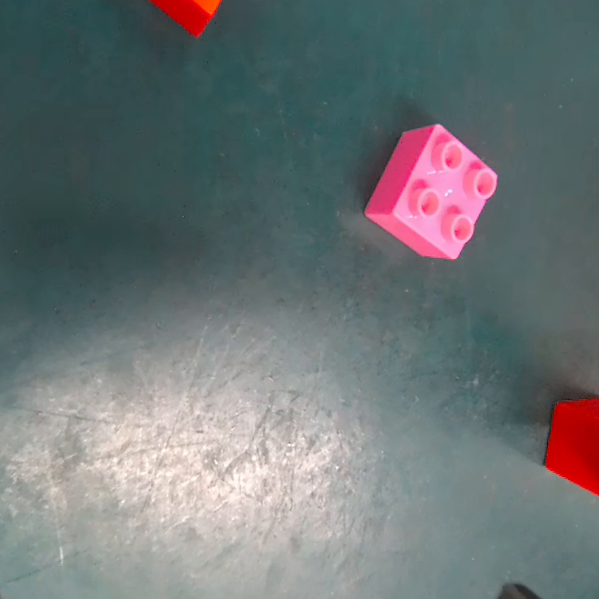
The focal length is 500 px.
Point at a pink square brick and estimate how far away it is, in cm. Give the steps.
Location: (438, 184)
Edges: (386, 167), (479, 215)
Apparent size = √((479 − 386)² + (215 − 167)²) = 105 px
Physical size ≈ 3.6 cm
Distance from the camera = focal length × physical size ÷ apparent size = 500 × 3.6 ÷ 105 = 17.1 cm
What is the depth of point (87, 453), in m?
0.16
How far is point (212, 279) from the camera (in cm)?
16.6
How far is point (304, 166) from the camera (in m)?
0.17
